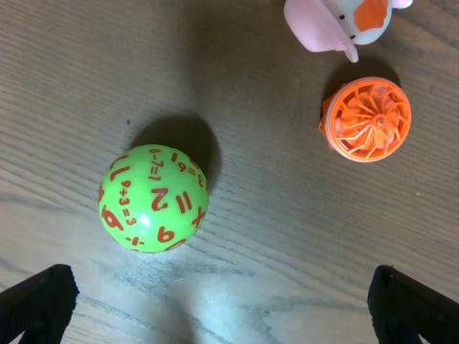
> The spot occupied by the pink-and-white toy seen at (334, 24) is where the orange disc toy seen at (365, 120) needs to end up; what move in the camera's left/right, up/down and forward/back directions gets it there? I need it in centimetres.
2.9 centimeters left, 4.6 centimeters up, 2.6 centimeters back
> With the gripper camera view in mind, would the orange disc toy seen at (365, 120) be wider than 4 centimeters? Reply YES or NO.
YES
